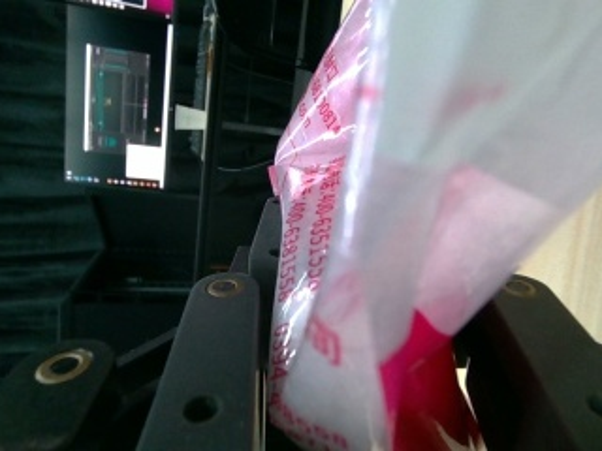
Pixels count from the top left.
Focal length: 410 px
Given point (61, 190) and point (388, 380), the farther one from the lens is point (61, 190).
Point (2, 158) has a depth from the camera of 2.2 m.
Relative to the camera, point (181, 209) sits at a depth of 2.0 m.
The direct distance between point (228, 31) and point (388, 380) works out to 1.4 m.
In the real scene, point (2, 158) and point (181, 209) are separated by 1.1 m, point to point.
